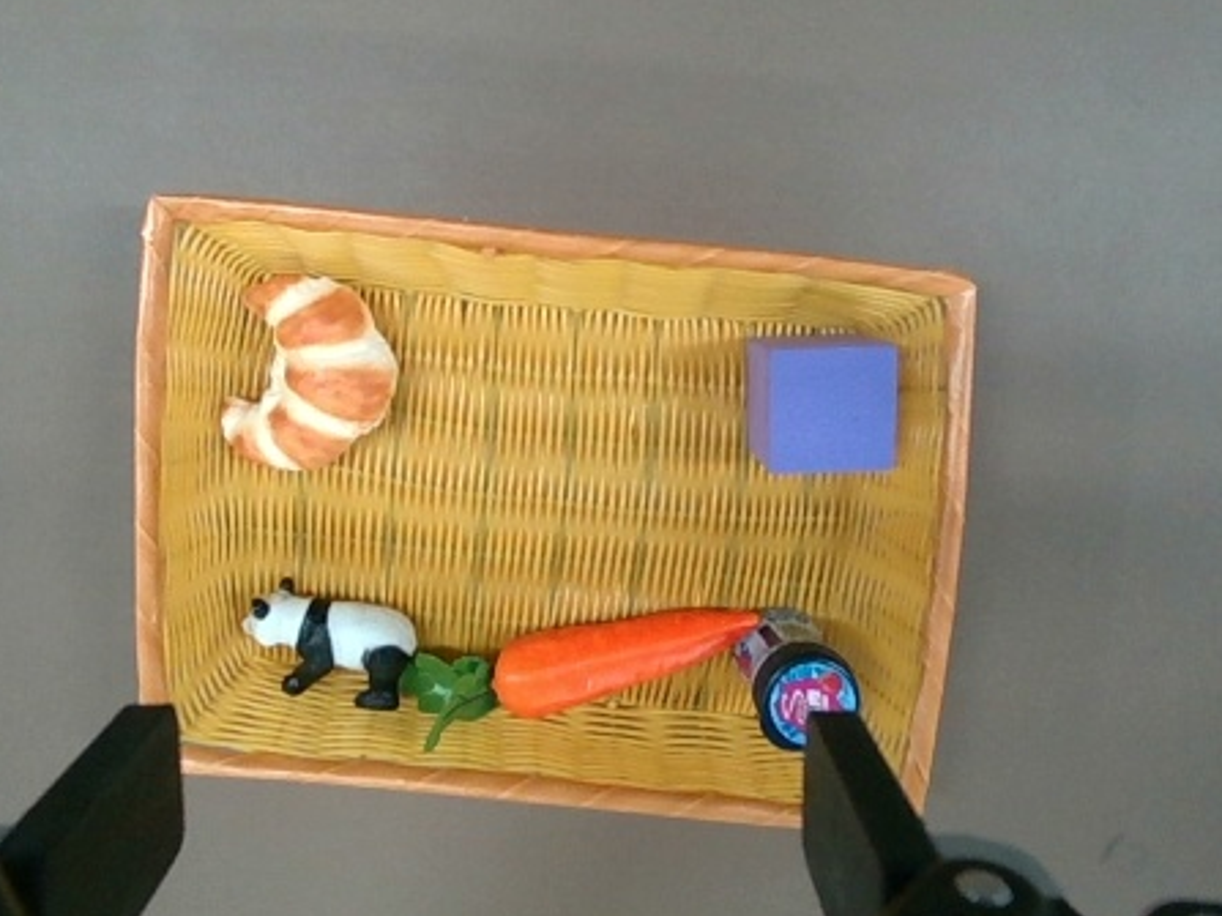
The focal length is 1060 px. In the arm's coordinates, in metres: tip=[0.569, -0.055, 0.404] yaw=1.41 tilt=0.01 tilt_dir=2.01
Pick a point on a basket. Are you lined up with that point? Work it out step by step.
Basket: at (559, 471)
Where the gripper would land: (532, 428)
Gap right in the image ~ 0.014 m
Gap up in the image ~ -0.023 m
Image right, in the arm's axes = (cos(yaw), sin(yaw)) = (cos(1.41), sin(1.41)) = (0.160, 0.987)
Image up, in the arm's axes = (-sin(yaw), cos(yaw)) = (-0.987, 0.160)
Move = gap right * image right + gap up * image up = 0.014 * (0.160, 0.987) + (-0.023) * (-0.987, 0.160) = (0.025, 0.010) m
Target = tip + move = (0.569, -0.055) + (0.025, 0.010) = (0.594, -0.045) m
Length of the move = sqrt(0.025**2 + 0.010**2) = 0.027 m
Lined up (within 0.02 m)? 0.027 >= 0.02, so no
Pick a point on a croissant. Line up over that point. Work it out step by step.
Croissant: at (334, 367)
Where the gripper would land: (532, 428)
Gap right in the image ~ -0.093 m
Gap up in the image ~ 0.039 m
Image right, in the arm's axes = (cos(yaw), sin(yaw)) = (cos(1.41), sin(1.41)) = (0.160, 0.987)
Image up, in the arm's axes = (-sin(yaw), cos(yaw)) = (-0.987, 0.160)
Move = gap right * image right + gap up * image up = -0.093 * (0.160, 0.987) + 0.039 * (-0.987, 0.160) = (-0.053, -0.086) m
Target = tip + move = (0.569, -0.055) + (-0.053, -0.086) = (0.516, -0.141) m
Length of the move = sqrt((-0.053)**2 + (-0.086)**2) = 0.101 m
Lined up before moving (within 0.02 m)? 0.101 >= 0.02, so no
